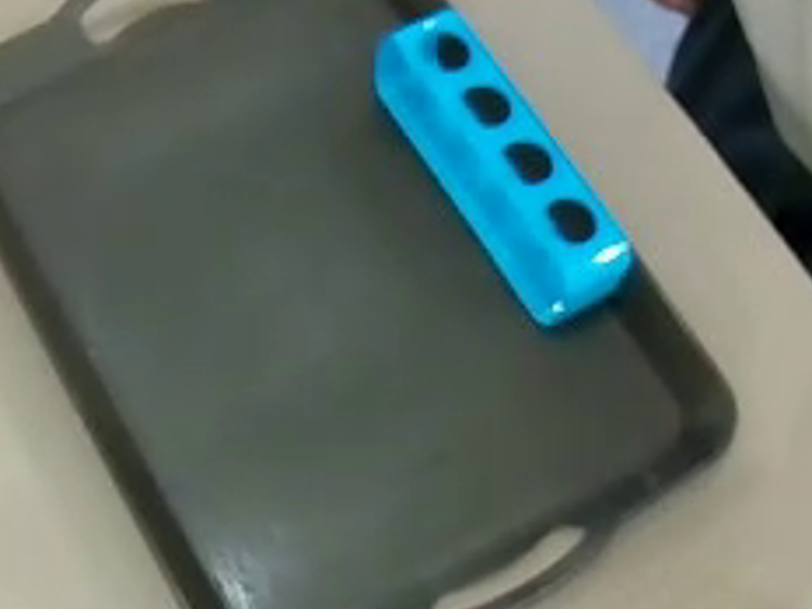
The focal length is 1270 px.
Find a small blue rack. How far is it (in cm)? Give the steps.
Location: (467, 120)
Opposite edges: (403, 25), (598, 303)
Apparent size = √((598 - 403)² + (303 - 25)²) = 340 px
True size ≈ 17.6 cm
Distance from the camera = focal length · true size / apparent size = 1270 · 17.6 / 340 = 65.7 cm
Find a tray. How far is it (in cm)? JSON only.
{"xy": [344, 435], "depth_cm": 62.5}
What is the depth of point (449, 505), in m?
0.610
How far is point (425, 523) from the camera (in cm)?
60.7
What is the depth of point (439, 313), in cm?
65.0
